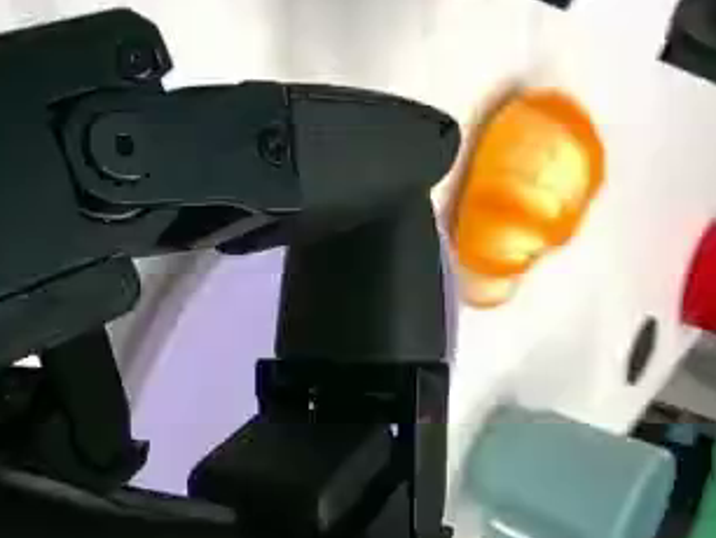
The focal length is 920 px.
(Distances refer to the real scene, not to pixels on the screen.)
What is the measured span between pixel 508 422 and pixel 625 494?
79 millimetres

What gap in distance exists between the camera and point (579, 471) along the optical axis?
49.4cm

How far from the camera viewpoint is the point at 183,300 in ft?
0.890

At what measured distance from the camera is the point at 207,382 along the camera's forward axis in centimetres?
31.4

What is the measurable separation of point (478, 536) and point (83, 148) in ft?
1.731

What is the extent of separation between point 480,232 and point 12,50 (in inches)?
13.91

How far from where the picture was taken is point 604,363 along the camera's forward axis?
67.0cm

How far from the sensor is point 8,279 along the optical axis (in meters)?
0.074

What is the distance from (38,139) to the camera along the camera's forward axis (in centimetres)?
7.7

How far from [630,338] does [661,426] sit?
485mm

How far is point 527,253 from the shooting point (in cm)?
42.9

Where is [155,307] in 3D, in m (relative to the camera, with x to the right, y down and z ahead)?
(-0.064, 0.013, 0.288)

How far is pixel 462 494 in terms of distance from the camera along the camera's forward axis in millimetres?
530

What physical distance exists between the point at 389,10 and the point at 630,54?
242 mm

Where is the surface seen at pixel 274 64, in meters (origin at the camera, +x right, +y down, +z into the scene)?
(-0.028, -0.067, 0.308)

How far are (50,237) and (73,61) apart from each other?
0.015 m

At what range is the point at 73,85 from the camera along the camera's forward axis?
3.12 inches

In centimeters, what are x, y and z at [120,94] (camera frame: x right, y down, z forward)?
(-2.1, -1.5, 8.2)
